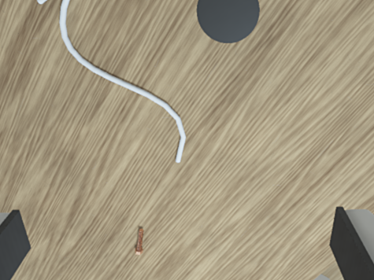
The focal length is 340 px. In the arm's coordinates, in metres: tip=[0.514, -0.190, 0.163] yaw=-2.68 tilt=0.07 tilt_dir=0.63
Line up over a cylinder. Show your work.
Cylinder: pixel (228, 9)
Where the gripper would land: (220, 39)
Error right in the picture: about 0.008 m
Error up in the picture: about 0.035 m
Picture right, in the arm's axes = (cos(yaw), sin(yaw)) = (cos(-2.68), sin(-2.68)) = (-0.895, -0.445)
Picture up, in the arm's axes = (-sin(yaw), cos(yaw)) = (0.445, -0.895)
Move = error right * picture right + error up * picture up = 0.008 * (-0.895, -0.445) + 0.035 * (0.445, -0.895) = (0.008, -0.035) m
Target = tip + move = (0.514, -0.190) + (0.008, -0.035) = (0.522, -0.225) m
Length of the move = sqrt(0.008^2 + (-0.035)^2) = 0.036 m
Already lined up (within 0.02 m)? 0.036 >= 0.02, so no
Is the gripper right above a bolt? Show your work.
Bolt: pixel (139, 247)
Where the gripper would land: (220, 39)
Error right in the picture: about -0.105 m
Error up in the picture: about -0.270 m
Picture right, in the arm's axes = (cos(yaw), sin(yaw)) = (cos(-2.68), sin(-2.68)) = (-0.895, -0.445)
Picture up, in the arm's axes = (-sin(yaw), cos(yaw)) = (0.445, -0.895)
Move = error right * picture right + error up * picture up = -0.105 * (-0.895, -0.445) + (-0.270) * (0.445, -0.895) = (-0.026, 0.288) m
Target = tip + move = (0.514, -0.190) + (-0.026, 0.288) = (0.488, 0.098) m
Length of the move = sqrt((-0.026)^2 + 0.288^2) = 0.289 m
Lined up (within 0.02 m)? 0.289 >= 0.02, so no
